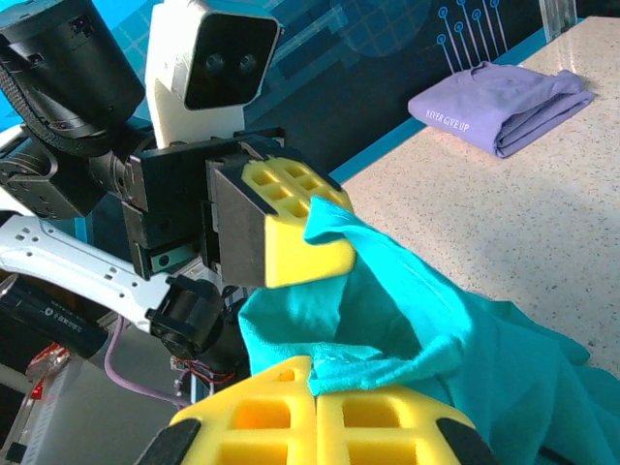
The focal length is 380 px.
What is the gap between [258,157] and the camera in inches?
7.13

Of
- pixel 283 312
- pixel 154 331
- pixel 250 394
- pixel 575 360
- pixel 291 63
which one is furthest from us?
pixel 291 63

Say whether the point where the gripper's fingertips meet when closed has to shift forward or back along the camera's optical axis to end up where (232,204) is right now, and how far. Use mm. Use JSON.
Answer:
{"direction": "forward", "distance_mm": 67}

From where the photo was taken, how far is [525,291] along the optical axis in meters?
0.385

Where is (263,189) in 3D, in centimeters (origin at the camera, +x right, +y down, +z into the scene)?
(-2.0, -2.0, 16.1)

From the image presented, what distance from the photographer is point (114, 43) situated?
0.671 ft

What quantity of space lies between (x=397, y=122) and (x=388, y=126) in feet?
0.063

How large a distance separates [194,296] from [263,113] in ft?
1.233

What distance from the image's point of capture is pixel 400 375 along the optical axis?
0.071m

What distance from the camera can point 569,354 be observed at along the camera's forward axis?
1.030 feet

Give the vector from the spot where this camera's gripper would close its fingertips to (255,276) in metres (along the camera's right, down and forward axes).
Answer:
(-0.026, -0.017, 0.073)

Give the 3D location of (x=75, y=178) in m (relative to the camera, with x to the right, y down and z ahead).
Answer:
(-0.157, -0.038, 0.250)

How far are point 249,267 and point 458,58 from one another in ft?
2.360

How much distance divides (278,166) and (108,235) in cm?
65.2

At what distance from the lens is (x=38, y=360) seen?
817 millimetres

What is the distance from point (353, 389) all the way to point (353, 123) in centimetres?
71.2

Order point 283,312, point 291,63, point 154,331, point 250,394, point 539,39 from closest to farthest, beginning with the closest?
point 250,394, point 283,312, point 154,331, point 291,63, point 539,39

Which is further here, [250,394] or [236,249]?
[236,249]

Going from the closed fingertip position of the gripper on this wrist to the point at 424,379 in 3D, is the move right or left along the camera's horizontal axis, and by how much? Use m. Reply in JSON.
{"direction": "right", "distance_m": 0.022}

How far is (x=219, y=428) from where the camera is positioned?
6.1cm

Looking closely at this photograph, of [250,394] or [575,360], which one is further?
[575,360]

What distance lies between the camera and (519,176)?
0.491 meters

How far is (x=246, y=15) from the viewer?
0.150 m

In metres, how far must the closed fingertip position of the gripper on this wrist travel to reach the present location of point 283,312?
0.068

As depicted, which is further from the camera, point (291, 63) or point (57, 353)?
point (57, 353)

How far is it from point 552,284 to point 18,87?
448 millimetres

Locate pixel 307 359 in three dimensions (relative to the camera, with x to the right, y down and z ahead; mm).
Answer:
(-1, 29, 88)
